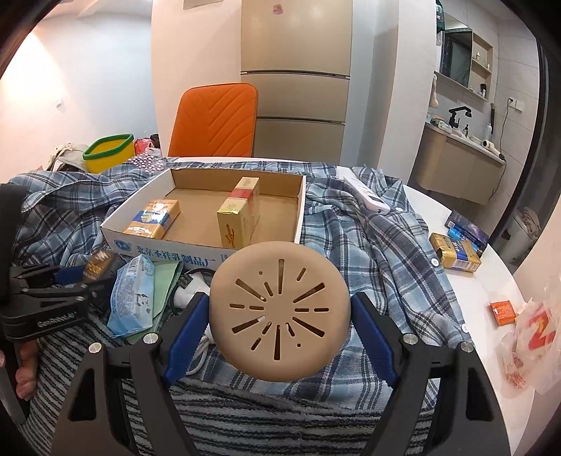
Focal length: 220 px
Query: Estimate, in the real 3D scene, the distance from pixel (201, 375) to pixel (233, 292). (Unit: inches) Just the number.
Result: 3.7
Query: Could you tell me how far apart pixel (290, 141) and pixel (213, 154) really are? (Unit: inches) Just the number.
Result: 19.8
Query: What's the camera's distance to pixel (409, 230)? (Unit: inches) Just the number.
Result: 10.3
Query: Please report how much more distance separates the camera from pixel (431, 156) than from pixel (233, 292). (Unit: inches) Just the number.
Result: 35.5
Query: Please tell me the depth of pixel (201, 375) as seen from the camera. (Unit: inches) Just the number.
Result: 5.3
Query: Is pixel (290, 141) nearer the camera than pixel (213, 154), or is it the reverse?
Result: pixel (213, 154)
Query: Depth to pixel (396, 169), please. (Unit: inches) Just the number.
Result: 43.5
